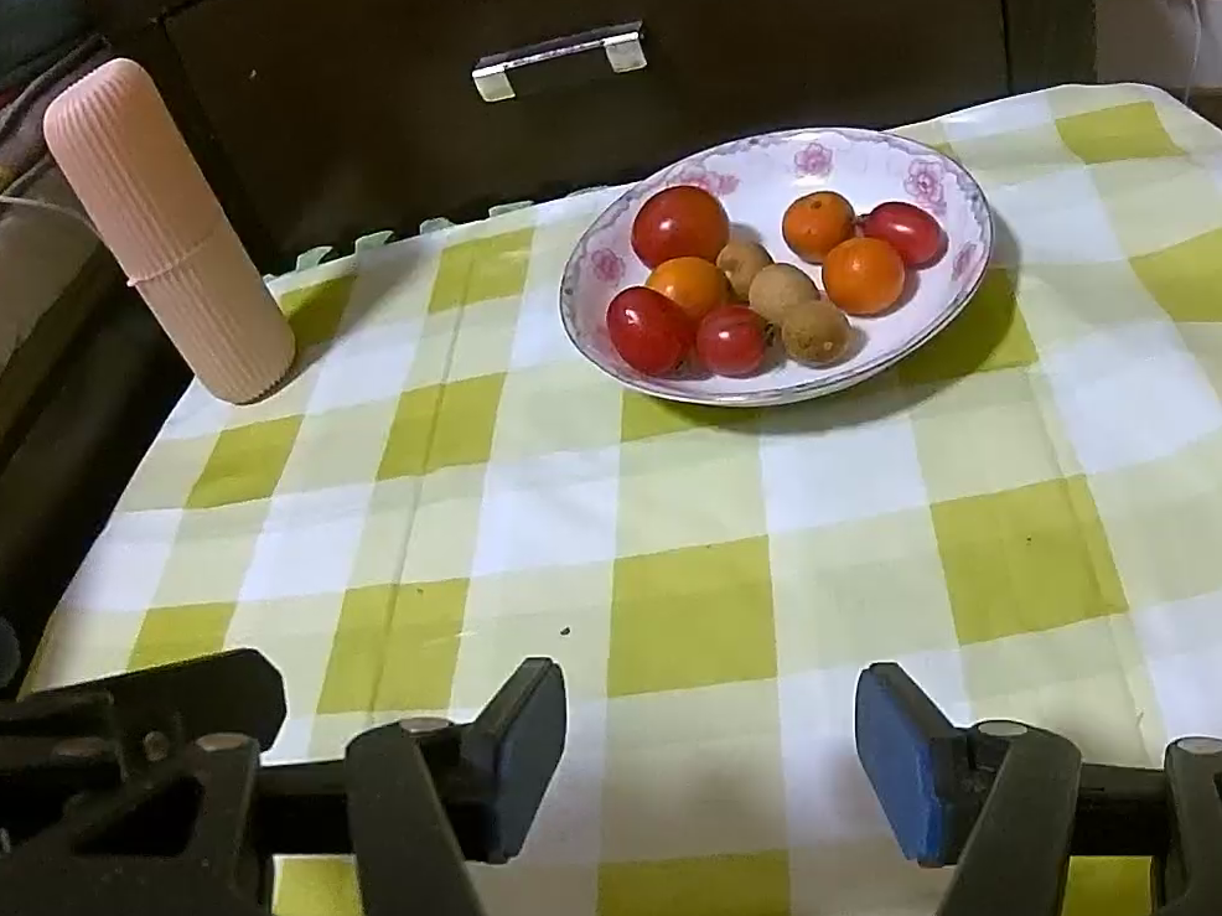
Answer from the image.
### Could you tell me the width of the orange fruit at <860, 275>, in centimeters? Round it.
Just about 3 centimeters.

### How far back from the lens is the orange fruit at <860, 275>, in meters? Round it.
Depth: 0.36 meters.

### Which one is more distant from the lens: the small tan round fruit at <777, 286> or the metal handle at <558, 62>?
My answer is the metal handle.

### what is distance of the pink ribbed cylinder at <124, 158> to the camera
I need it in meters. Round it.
0.34 meters, roughly.

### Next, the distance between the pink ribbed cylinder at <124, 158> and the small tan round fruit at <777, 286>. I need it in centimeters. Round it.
Estimated: 30 centimeters.

